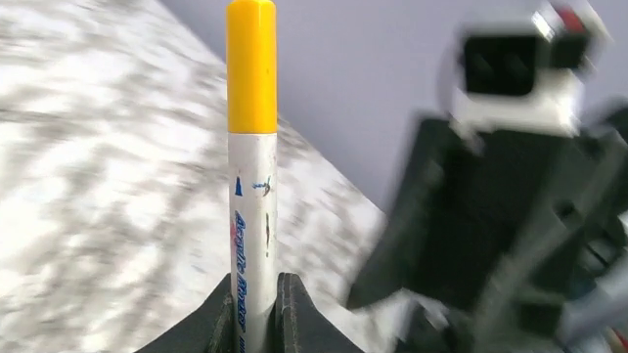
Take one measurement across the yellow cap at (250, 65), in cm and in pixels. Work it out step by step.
Actual size: about 1.0 cm
Endpoints: (227, 65), (276, 65)
Size in pixels = 276 - 227 = 49 px
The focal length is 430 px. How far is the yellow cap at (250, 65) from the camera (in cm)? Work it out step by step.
Distance from the camera = focal length * actual size / size in pixels = 430 * 1.0 / 49 = 8.8 cm
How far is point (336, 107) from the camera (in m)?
0.76
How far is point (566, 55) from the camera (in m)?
0.21
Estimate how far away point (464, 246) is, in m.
0.23
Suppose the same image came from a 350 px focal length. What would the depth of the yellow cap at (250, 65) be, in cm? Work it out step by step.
Distance from the camera = focal length * actual size / size in pixels = 350 * 1.0 / 49 = 7.1 cm
